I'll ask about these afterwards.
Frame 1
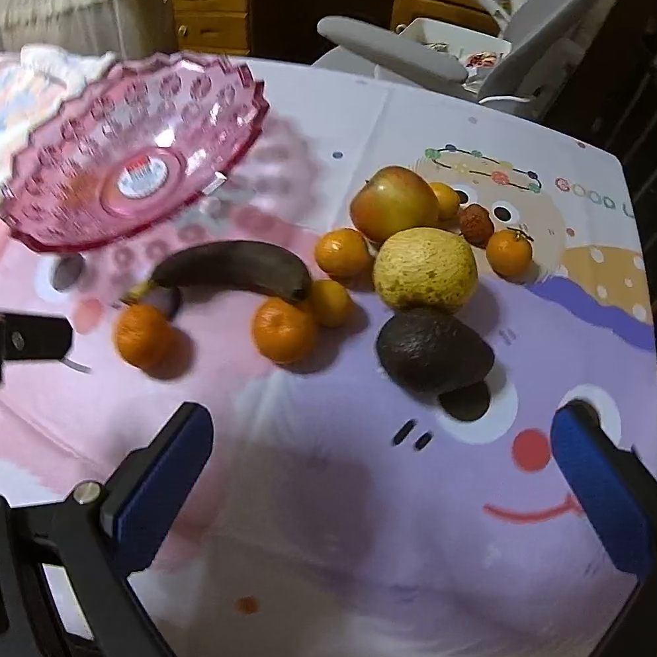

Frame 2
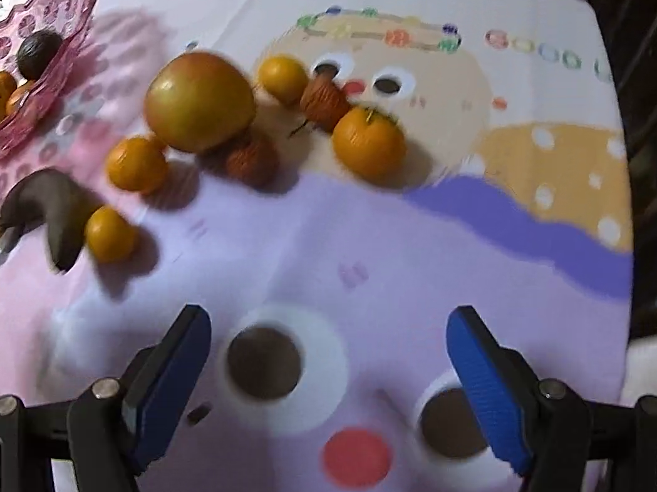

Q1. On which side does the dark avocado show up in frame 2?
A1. left

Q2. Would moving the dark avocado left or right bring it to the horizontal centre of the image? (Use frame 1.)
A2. left

